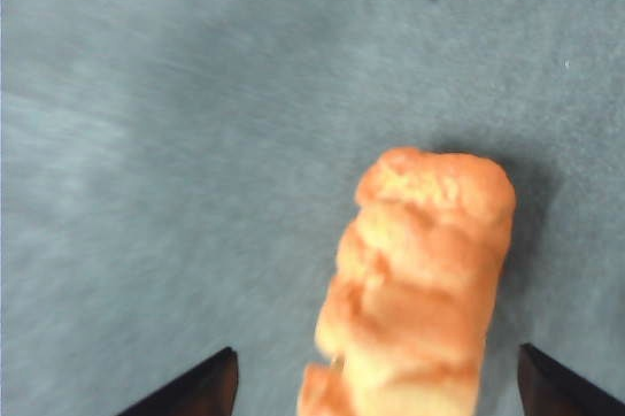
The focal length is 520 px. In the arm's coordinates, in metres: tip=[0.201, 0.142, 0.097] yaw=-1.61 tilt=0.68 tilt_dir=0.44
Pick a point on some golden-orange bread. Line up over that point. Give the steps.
Golden-orange bread: pixel (386, 413)
Where the gripper would land: (423, 362)
Gap right in the image ≈ -0.010 m
Gap up in the image ≈ -0.015 m
Image right, in the arm's axes = (cos(yaw), sin(yaw)) = (cos(-1.61), sin(-1.61)) = (-0.039, -0.999)
Image up, in the arm's axes = (-sin(yaw), cos(yaw)) = (0.999, -0.039)
Move = gap right × image right + gap up × image up = -0.010 × (-0.039, -0.999) + (-0.015) × (0.999, -0.039) = (-0.015, 0.011) m
New position = tip + move = (0.201, 0.142) + (-0.015, 0.011) = (0.186, 0.153) m
Distance to move = √((-0.015)² + 0.011²) = 0.019 m
Lined up before moving (within 0.02 m)? 0.019 < 0.02, so yes
